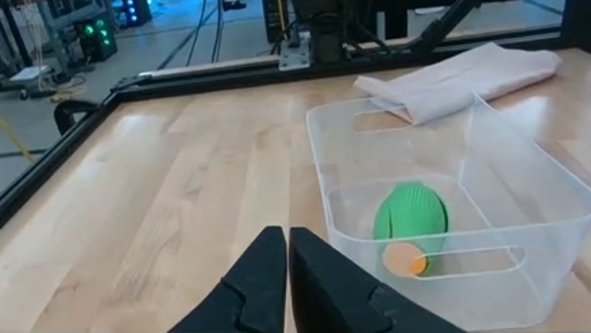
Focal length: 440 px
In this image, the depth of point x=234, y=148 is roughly 52 centimetres.
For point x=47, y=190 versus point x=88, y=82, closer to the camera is point x=47, y=190.
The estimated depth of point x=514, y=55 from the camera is 63 centimetres.
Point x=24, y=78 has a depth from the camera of 371 centimetres.
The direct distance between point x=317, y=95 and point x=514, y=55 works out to 27 centimetres.
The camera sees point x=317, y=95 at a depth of 65 centimetres.
